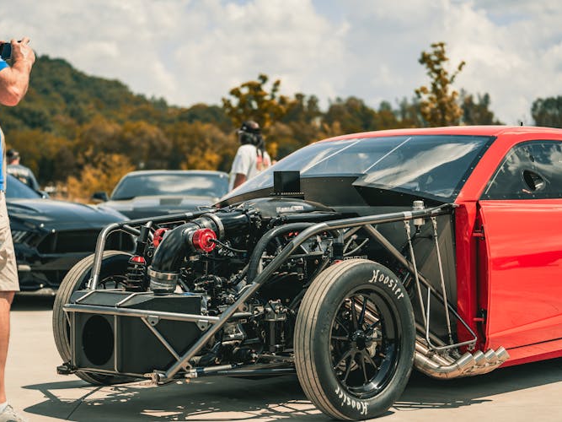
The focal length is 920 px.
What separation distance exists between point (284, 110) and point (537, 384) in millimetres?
35088

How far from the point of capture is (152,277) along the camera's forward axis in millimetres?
4846

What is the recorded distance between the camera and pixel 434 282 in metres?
5.28

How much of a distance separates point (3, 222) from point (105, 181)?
5611 cm

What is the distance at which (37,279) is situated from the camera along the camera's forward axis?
915cm

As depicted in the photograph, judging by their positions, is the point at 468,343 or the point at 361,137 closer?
the point at 468,343

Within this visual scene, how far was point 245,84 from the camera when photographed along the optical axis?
4004cm

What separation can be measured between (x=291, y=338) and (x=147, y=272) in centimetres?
95

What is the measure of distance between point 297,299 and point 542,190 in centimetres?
189

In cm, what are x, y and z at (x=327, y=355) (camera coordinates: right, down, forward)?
(23, 70, 450)

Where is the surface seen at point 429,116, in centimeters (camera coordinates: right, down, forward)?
(549, -348, 3430)

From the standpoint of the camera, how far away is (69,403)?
5144 mm

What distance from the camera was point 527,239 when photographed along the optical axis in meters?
5.46

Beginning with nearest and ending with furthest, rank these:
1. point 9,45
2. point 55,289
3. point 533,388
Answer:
point 9,45 < point 533,388 < point 55,289

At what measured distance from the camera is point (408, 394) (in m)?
5.42

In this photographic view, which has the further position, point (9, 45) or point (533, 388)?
point (533, 388)

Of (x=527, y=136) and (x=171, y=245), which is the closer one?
(x=171, y=245)

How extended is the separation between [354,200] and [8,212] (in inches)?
197

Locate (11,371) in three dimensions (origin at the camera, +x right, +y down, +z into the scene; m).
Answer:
(-1.78, 1.06, 6.08)

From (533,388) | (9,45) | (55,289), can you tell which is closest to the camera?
(9,45)

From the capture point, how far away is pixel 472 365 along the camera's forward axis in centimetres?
505

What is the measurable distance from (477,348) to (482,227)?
684 mm

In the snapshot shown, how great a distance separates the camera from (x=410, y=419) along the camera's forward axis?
4764 millimetres
